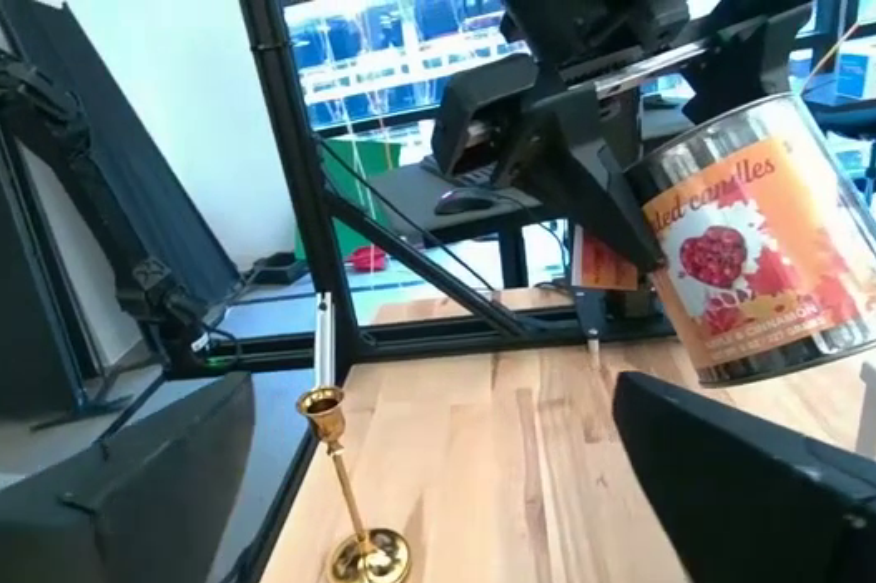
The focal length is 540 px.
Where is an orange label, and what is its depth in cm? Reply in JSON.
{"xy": [773, 274], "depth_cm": 18.1}
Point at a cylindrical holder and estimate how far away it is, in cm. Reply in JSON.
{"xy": [368, 563], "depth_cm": 41.2}
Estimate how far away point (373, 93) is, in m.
3.380
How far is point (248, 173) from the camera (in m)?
3.381
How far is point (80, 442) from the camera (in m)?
2.239
